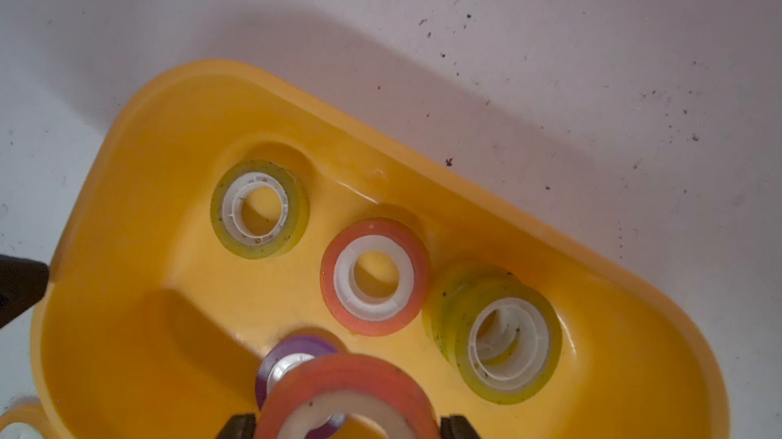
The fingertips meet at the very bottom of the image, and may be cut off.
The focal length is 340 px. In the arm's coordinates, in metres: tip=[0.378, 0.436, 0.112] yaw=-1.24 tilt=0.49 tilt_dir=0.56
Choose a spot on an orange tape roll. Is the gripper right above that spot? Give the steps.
Orange tape roll: pixel (347, 370)
Spot straight below the gripper: (380, 343)
Offset right in the picture ~ -0.003 m
Offset up in the picture ~ 0.020 m, ignoring height (the point only appears below the landing spot because of the viewpoint)
Picture right, in the arm's axes = (cos(yaw), sin(yaw)) = (cos(-1.24), sin(-1.24)) = (0.325, -0.946)
Picture up, in the arm's axes = (-sin(yaw), cos(yaw)) = (0.946, 0.325)
Move = offset right * picture right + offset up * picture up = -0.003 * (0.325, -0.946) + 0.020 * (0.946, 0.325) = (0.018, 0.009) m
Target = tip + move = (0.378, 0.436) + (0.018, 0.009) = (0.396, 0.445) m
Length of the move = sqrt(0.018**2 + 0.009**2) = 0.02012 m
Lined up (within 0.02 m)? 0.02012 >= 0.02, so no
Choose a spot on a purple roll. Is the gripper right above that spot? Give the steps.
Purple roll: pixel (290, 354)
Spot straight below the gripper: (380, 343)
Offset right in the picture ~ -0.049 m
Offset up in the picture ~ -0.007 m
Picture right, in the arm's axes = (cos(yaw), sin(yaw)) = (cos(-1.24), sin(-1.24)) = (0.325, -0.946)
Picture up, in the arm's axes = (-sin(yaw), cos(yaw)) = (0.946, 0.325)
Move = offset right * picture right + offset up * picture up = -0.049 * (0.325, -0.946) + (-0.007) * (0.946, 0.325) = (-0.023, 0.044) m
Target = tip + move = (0.378, 0.436) + (-0.023, 0.044) = (0.355, 0.480) m
Length of the move = sqrt((-0.023)**2 + 0.044**2) = 0.050 m
Lined up (within 0.02 m)? 0.050 >= 0.02, so no
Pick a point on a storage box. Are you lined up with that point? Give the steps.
Storage box: pixel (623, 413)
Spot straight below the gripper: (380, 343)
Offset right in the picture ~ 0.104 m
Offset up in the picture ~ -0.015 m
Picture right, in the arm's axes = (cos(yaw), sin(yaw)) = (cos(-1.24), sin(-1.24)) = (0.325, -0.946)
Picture up, in the arm's axes = (-sin(yaw), cos(yaw)) = (0.946, 0.325)
Move = offset right * picture right + offset up * picture up = 0.104 * (0.325, -0.946) + (-0.015) * (0.946, 0.325) = (0.020, -0.103) m
Target = tip + move = (0.378, 0.436) + (0.020, -0.103) = (0.398, 0.333) m
Length of the move = sqrt(0.020**2 + (-0.103)**2) = 0.105 m
Lined up (within 0.02 m)? 0.105 >= 0.02, so no
